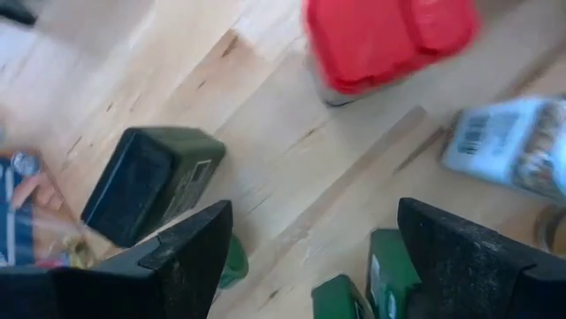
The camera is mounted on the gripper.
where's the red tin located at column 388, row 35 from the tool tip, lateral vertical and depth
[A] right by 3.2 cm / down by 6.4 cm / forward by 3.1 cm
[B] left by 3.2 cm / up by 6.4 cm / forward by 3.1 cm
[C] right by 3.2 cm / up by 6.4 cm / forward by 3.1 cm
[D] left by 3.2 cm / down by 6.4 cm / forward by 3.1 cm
C
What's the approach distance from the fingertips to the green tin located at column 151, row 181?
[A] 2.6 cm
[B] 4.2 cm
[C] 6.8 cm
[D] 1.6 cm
A
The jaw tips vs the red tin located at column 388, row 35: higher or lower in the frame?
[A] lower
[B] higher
A
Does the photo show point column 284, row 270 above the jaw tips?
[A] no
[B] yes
A
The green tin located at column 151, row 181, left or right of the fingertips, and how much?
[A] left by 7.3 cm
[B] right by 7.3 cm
A
